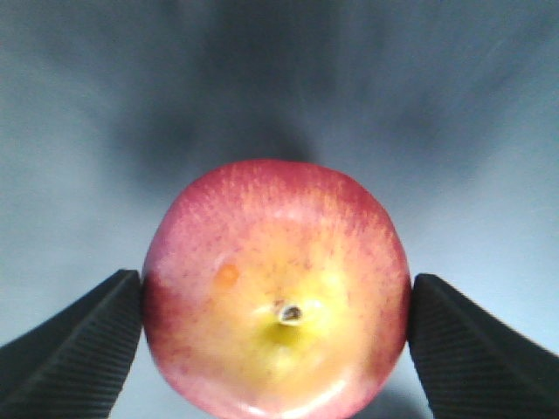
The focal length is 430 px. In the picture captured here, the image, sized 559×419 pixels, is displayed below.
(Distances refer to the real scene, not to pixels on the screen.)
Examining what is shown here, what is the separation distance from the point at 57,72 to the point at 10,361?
117 mm

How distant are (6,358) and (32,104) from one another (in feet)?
0.379

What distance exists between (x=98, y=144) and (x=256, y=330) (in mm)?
103

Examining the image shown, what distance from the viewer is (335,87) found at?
0.520ft

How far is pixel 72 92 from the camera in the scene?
0.159m

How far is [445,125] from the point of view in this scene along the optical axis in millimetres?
163

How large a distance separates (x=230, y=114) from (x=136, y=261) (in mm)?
87

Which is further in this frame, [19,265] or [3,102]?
[19,265]

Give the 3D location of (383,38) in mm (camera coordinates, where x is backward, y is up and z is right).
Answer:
(-152, 55, 36)

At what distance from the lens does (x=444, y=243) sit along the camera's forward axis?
7.17 inches

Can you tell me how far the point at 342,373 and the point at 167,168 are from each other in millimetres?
102

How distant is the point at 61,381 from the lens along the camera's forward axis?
67 mm

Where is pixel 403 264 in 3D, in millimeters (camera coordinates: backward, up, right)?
(-118, -19, 33)

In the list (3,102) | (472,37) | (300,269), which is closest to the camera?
(300,269)

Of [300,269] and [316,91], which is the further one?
[316,91]

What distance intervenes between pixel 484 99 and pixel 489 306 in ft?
0.316

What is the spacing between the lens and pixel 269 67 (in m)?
0.157

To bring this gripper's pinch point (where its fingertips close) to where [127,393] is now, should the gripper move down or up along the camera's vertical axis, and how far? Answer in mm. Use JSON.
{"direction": "down", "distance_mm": 58}

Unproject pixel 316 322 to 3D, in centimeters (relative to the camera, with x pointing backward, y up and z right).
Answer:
(-10.4, -3.1, 0.9)

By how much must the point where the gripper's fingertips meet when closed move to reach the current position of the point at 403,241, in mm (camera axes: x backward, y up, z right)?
(-64, 11, 52)

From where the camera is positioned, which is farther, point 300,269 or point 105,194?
point 105,194

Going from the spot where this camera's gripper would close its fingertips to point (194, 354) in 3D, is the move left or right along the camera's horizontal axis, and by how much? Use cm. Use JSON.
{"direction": "left", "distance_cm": 2.1}

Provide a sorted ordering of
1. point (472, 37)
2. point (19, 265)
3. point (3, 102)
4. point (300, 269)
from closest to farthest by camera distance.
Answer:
point (300, 269), point (472, 37), point (3, 102), point (19, 265)

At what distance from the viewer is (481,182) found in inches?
6.74

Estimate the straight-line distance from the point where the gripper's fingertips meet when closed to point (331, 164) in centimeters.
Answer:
6.7

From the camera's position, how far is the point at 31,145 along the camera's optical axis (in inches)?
6.49

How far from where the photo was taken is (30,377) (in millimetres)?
69
